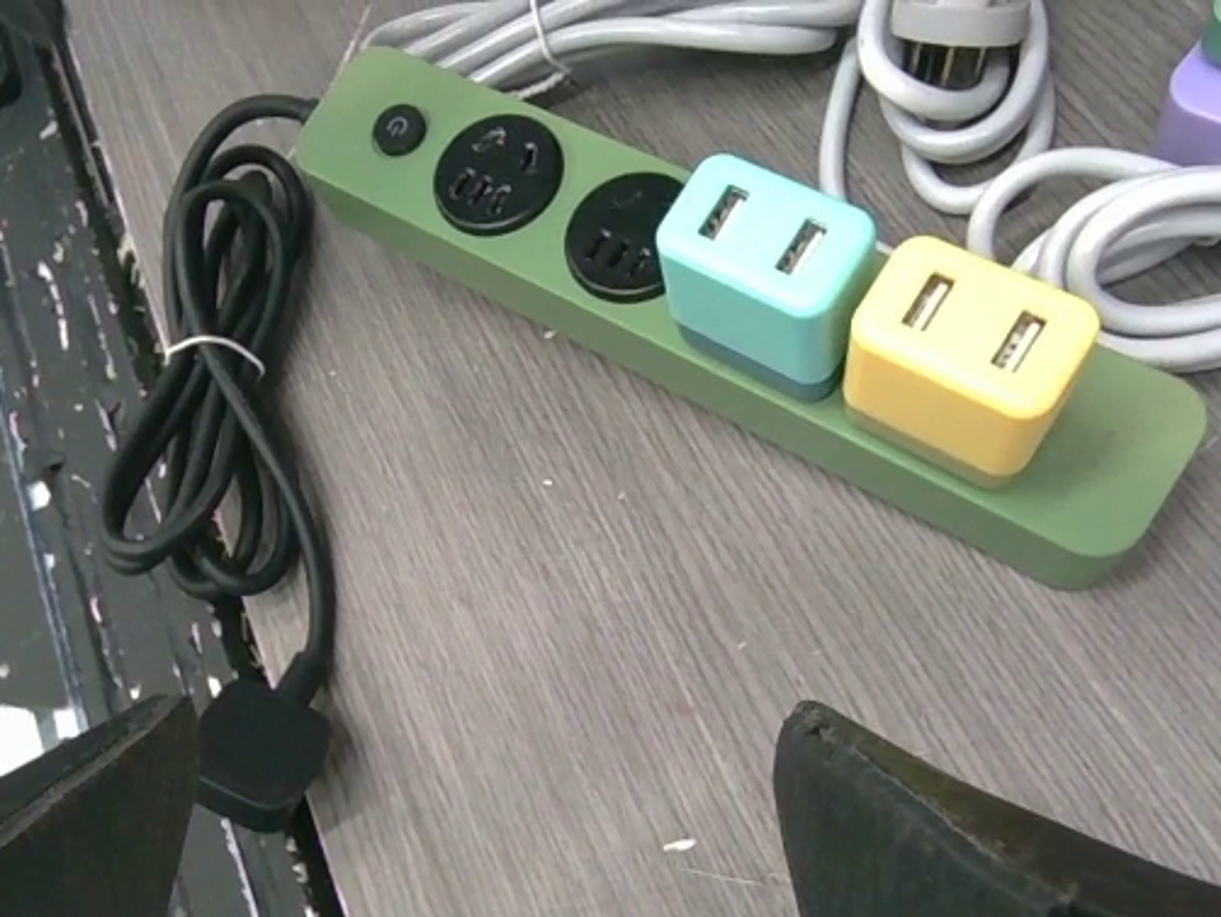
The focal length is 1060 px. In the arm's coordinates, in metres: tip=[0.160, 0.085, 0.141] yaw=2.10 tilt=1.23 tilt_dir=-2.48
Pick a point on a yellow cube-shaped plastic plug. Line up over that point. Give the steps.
Yellow cube-shaped plastic plug: at (971, 366)
Going straight down, the gripper lands at: (672, 825)
Gap right in the picture ≈ 0.078 m
Gap up in the picture ≈ 0.072 m
Picture right, in the arm's axes = (cos(yaw), sin(yaw)) = (cos(2.10), sin(2.10)) = (-0.505, 0.863)
Picture up, in the arm's axes = (-sin(yaw), cos(yaw)) = (-0.863, -0.505)
Move = gap right × picture right + gap up × picture up = 0.078 × (-0.505, 0.863) + 0.072 × (-0.863, -0.505) = (-0.102, 0.031) m
Goal = tip + move = (0.160, 0.085) + (-0.102, 0.031) = (0.058, 0.116) m
Distance to move = √((-0.102)² + 0.031²) = 0.107 m
Lined up already (within 0.02 m)? 0.107 ≥ 0.02, so no
